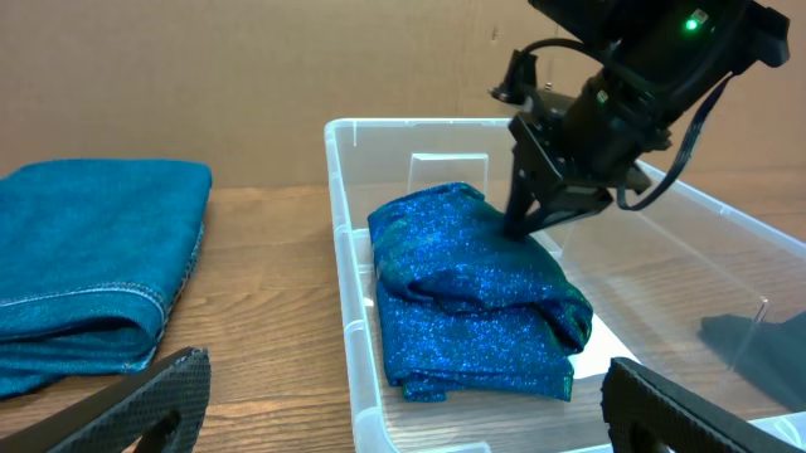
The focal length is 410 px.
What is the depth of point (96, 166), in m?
0.45
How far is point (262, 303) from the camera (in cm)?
37.1
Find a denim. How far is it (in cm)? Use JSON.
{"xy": [102, 228], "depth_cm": 36.8}
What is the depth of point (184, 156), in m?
0.55
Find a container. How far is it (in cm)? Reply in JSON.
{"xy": [678, 263], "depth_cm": 33.0}
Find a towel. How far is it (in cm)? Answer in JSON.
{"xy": [485, 315], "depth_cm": 29.2}
